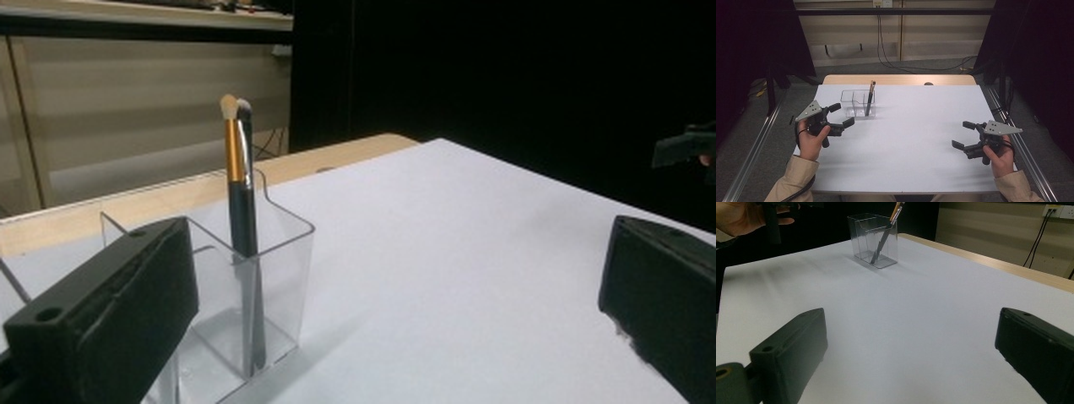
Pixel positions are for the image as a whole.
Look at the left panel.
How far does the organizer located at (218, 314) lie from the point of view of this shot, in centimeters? 18.7 centimeters.
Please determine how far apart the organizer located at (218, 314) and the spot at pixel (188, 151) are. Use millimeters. 1837 millimeters.
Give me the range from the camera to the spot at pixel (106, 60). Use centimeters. 130.7 centimeters.
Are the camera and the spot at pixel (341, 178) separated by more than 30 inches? No.
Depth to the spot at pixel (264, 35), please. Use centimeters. 125.9 centimeters.
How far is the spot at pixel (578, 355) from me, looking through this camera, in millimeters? 295 millimeters.
